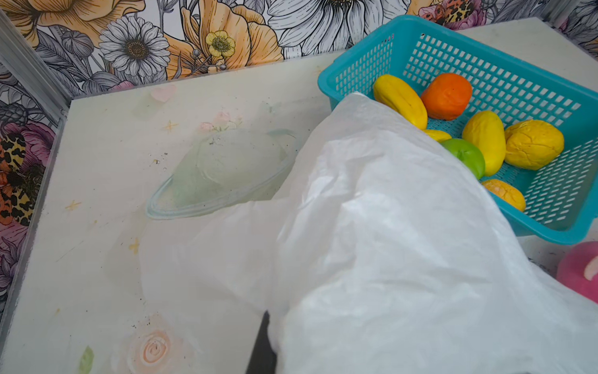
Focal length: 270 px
Question: What depth does the camera see the spot at pixel (542, 82) at? Answer in a sentence.
Answer: The estimated depth of the spot at pixel (542, 82) from the camera is 0.425m.

Question: Which one is deeper in the image, the spot at pixel (335, 316) or the spot at pixel (188, 206)? Answer in a sentence.
Answer: Of the spot at pixel (188, 206) and the spot at pixel (335, 316), the more distant from the viewpoint is the spot at pixel (188, 206).

Question: In the actual world, the spot at pixel (188, 206) is how far from the spot at pixel (542, 82)? Answer in a sentence.
Answer: The actual distance between the spot at pixel (188, 206) and the spot at pixel (542, 82) is close to 0.566m.

Question: How far does the spot at pixel (444, 323) lie from the point of view of this shot? Answer in a sentence.
Answer: The depth at the spot at pixel (444, 323) is 0.071m.

Question: how far away is the spot at pixel (591, 210) from the camera in this shot
Answer in a sentence.
Answer: Measured from the camera, the spot at pixel (591, 210) is 0.314m away.

Question: depth from camera for the spot at pixel (113, 251)
Answer in a sentence.
Answer: The spot at pixel (113, 251) appears at a camera distance of 0.372m.

